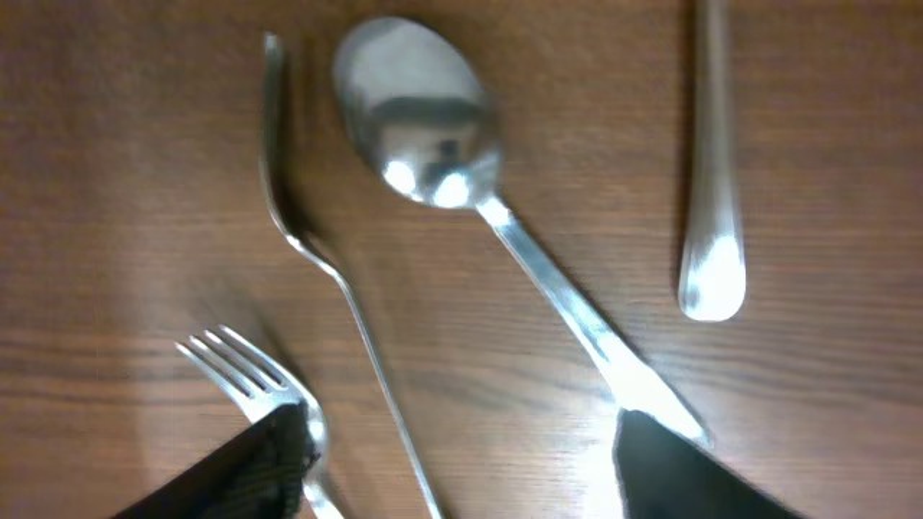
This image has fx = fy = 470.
Question: which direction does the fork at (254, 381) have to move sideways to be centered in the pic?
(a) right
(b) left
Answer: (a) right

Question: Direction check: does moving the spoon handle at (642, 391) to the fork at (254, 381) mean going left or right in the image?
(a) right
(b) left
Answer: (b) left

